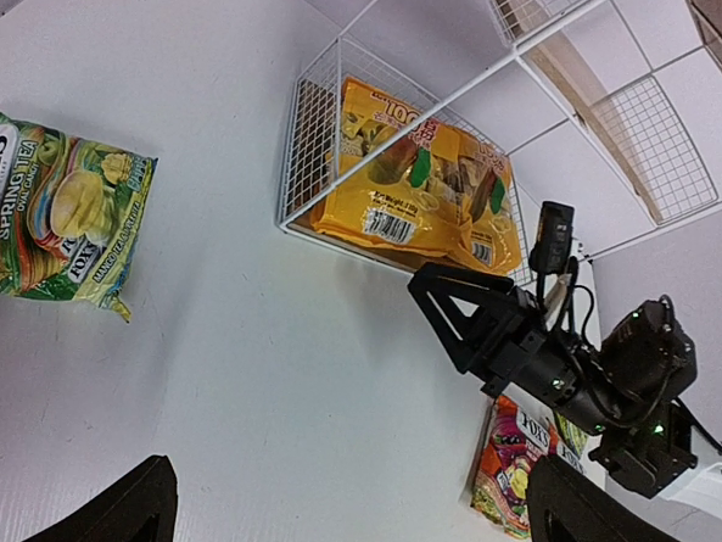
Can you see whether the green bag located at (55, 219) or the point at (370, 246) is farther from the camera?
point at (370, 246)
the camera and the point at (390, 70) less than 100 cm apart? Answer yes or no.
yes
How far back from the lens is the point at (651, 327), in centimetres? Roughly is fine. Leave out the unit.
24
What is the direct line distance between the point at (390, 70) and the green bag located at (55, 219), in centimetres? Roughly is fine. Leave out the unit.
52
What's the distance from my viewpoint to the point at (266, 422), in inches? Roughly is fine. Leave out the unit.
11
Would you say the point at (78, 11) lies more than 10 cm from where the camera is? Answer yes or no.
yes
